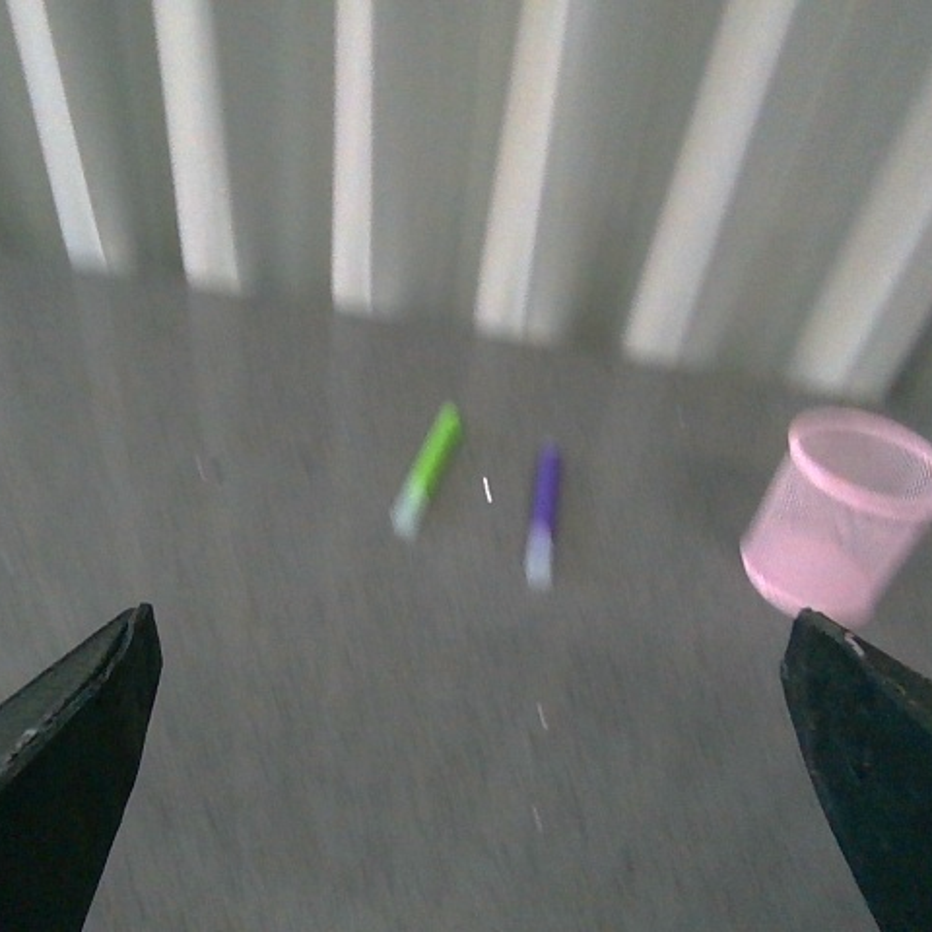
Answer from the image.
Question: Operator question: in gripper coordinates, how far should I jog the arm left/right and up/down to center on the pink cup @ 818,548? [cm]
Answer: Move 23.5 cm right and 18.6 cm down.

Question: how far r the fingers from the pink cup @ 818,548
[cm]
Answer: The pink cup @ 818,548 is 41.2 cm away.

